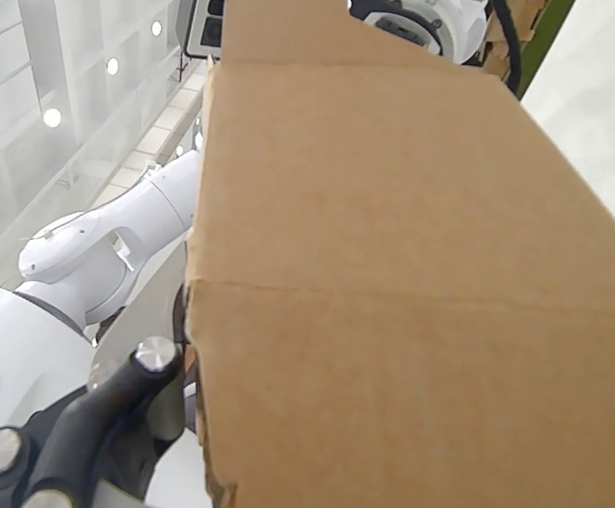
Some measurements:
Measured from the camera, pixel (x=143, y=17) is 5.847 m away.
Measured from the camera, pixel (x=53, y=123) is 4.846 m away.
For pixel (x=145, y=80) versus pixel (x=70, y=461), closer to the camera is pixel (x=70, y=461).
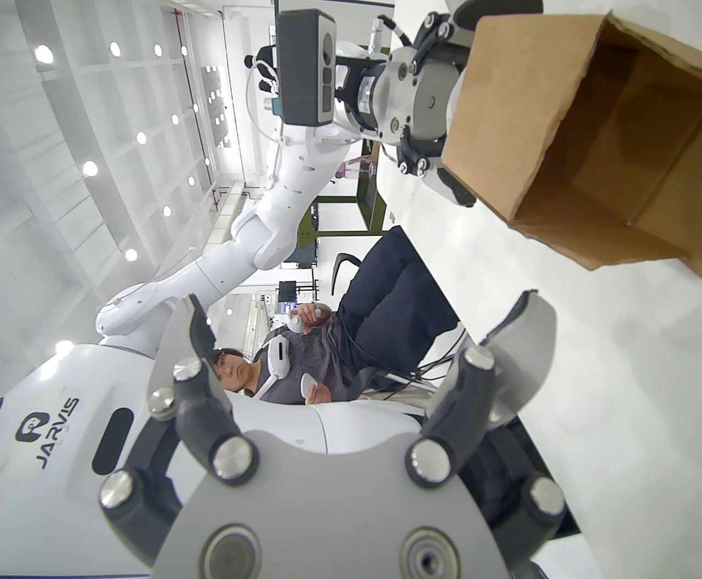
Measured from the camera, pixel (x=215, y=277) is 0.488 m away.
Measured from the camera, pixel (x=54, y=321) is 3.472 m away.
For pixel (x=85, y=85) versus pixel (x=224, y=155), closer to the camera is pixel (x=85, y=85).
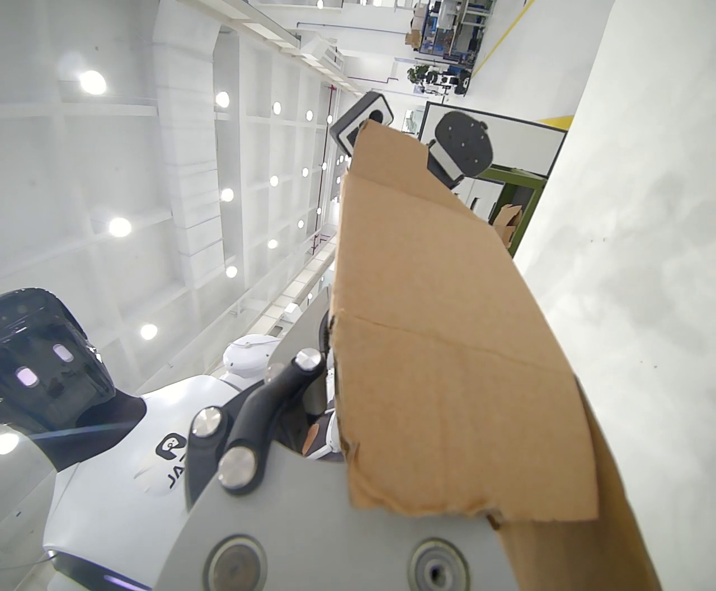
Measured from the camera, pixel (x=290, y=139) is 6.272 m away.
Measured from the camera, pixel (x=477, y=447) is 0.060 m away.
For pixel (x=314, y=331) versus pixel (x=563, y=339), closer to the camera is pixel (x=314, y=331).
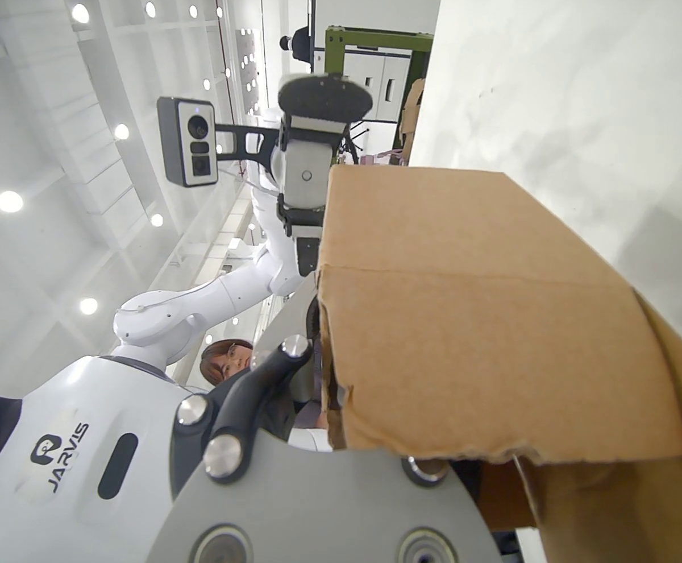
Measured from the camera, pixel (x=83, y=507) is 0.259 m away.
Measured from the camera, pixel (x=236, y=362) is 0.987 m away.
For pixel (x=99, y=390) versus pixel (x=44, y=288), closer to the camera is pixel (x=99, y=390).
